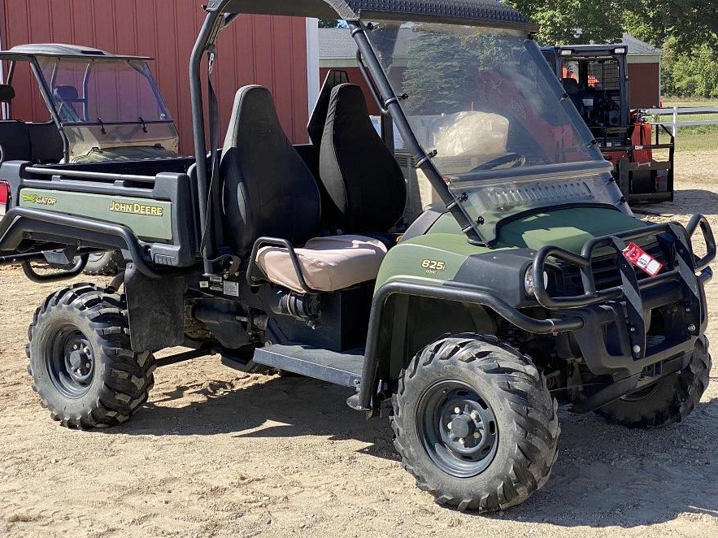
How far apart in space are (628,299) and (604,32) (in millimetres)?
32099

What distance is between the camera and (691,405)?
16.8 ft

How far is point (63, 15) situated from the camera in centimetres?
1275

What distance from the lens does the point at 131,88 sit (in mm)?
10913

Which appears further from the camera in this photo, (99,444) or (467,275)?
(99,444)

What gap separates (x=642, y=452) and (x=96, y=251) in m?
3.29

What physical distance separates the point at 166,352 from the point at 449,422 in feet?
11.5

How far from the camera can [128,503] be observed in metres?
4.41

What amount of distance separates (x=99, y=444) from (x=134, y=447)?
200 millimetres

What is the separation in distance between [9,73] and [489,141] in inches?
312

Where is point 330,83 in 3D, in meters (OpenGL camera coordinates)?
(-0.16, 1.06, -5.79)

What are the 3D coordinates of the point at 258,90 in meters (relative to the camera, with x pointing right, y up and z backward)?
(-0.53, 0.93, -5.28)

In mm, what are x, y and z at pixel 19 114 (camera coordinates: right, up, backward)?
(-4217, 1922, -12553)

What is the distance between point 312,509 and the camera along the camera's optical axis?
4.33 m

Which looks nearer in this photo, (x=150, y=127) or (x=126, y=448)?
(x=126, y=448)

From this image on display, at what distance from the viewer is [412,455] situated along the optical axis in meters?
4.36

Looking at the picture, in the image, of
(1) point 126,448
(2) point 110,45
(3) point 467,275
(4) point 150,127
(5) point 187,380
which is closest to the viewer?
(3) point 467,275

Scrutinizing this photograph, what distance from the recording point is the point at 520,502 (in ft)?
13.5

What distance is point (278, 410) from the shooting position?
5.85 m

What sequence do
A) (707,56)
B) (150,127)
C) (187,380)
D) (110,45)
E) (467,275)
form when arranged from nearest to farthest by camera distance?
(467,275) < (187,380) < (150,127) < (110,45) < (707,56)

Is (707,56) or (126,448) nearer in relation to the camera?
(126,448)

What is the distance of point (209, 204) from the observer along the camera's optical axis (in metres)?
5.09

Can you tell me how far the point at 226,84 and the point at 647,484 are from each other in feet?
34.1
